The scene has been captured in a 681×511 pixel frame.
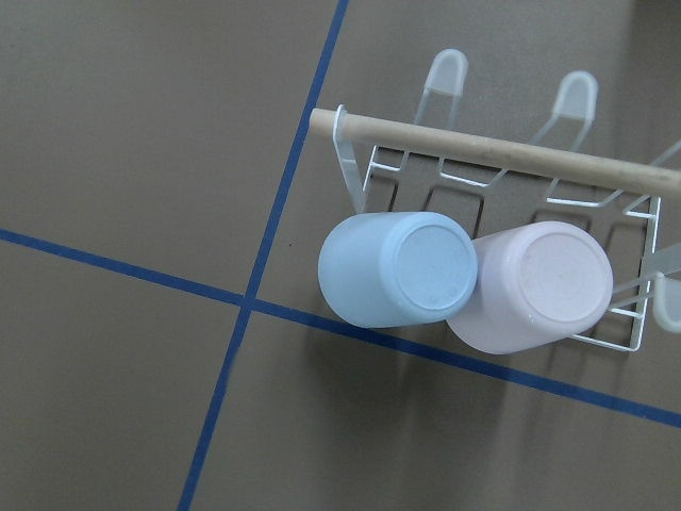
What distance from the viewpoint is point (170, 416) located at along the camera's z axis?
0.407 m

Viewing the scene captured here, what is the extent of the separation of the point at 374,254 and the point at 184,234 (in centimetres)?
24.2

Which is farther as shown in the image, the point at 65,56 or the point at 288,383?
the point at 65,56

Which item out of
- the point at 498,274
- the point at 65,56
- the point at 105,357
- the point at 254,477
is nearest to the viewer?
the point at 498,274

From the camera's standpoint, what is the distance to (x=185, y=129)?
0.457 metres

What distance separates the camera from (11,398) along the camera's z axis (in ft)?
1.401

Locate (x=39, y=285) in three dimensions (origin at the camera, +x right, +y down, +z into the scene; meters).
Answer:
(-0.273, 0.029, 0.444)

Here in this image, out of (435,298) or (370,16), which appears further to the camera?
(370,16)

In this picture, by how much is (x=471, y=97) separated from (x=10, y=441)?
1.630 feet

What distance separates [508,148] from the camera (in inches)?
9.34

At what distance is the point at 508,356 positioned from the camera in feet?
1.258

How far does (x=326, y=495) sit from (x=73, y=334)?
256mm

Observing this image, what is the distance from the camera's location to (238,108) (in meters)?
0.455

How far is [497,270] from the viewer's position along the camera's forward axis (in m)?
0.245

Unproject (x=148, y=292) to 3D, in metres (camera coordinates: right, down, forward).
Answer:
(-0.169, 0.033, 0.430)

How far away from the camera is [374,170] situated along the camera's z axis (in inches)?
16.72

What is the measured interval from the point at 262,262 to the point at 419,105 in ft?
0.636

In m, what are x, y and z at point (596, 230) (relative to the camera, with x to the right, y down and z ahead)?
(0.204, -0.019, 0.394)

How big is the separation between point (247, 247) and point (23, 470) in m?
0.265

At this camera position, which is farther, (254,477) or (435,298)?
(254,477)

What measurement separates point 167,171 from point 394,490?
0.333 metres

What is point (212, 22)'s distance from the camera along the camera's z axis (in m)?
0.476

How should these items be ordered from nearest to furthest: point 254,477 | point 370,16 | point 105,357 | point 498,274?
point 498,274, point 254,477, point 105,357, point 370,16
